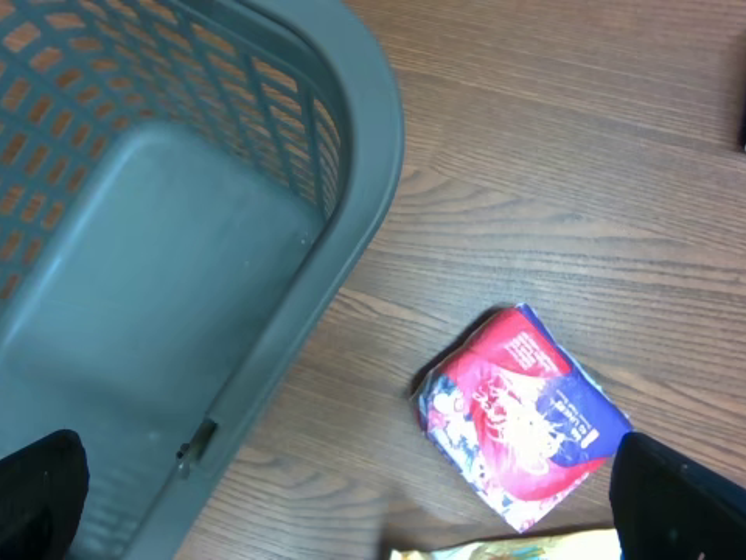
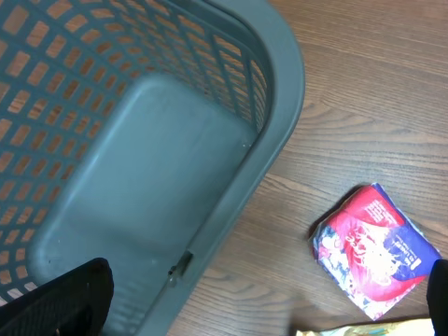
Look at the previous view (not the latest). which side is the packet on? Right.
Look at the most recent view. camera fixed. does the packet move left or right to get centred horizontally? Left.
